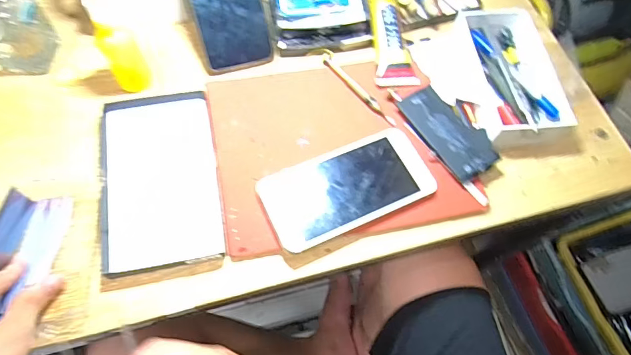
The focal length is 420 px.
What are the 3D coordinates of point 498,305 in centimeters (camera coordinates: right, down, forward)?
(46.3, 32.5, 105.4)

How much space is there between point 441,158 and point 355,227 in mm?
114

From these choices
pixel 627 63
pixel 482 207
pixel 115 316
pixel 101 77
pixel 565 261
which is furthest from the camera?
pixel 627 63

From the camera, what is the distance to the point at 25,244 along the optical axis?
0.364 metres

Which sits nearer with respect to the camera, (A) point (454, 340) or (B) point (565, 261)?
(A) point (454, 340)

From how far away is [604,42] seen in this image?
979 millimetres

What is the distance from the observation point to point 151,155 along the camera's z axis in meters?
0.509

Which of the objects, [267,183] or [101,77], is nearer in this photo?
[267,183]

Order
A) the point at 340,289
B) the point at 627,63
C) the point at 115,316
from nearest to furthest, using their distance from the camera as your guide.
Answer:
the point at 115,316 < the point at 340,289 < the point at 627,63

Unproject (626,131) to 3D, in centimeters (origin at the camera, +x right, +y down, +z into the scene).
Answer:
(79.8, -11.7, 106.8)

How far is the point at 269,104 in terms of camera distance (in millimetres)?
441

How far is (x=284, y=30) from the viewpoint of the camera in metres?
0.477

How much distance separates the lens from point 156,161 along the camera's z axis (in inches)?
20.12

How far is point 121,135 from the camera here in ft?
1.628

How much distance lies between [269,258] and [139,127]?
0.843 feet

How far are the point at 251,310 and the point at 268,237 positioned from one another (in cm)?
73.6

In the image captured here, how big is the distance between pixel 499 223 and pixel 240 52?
322mm

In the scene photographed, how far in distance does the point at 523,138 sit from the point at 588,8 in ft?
2.064

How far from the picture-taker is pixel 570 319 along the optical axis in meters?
0.816

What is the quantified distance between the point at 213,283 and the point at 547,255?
72.9cm

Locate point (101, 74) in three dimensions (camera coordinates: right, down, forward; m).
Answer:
(-0.234, -0.112, 0.455)

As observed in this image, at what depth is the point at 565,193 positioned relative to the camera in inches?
16.46

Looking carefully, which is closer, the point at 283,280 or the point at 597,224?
the point at 283,280
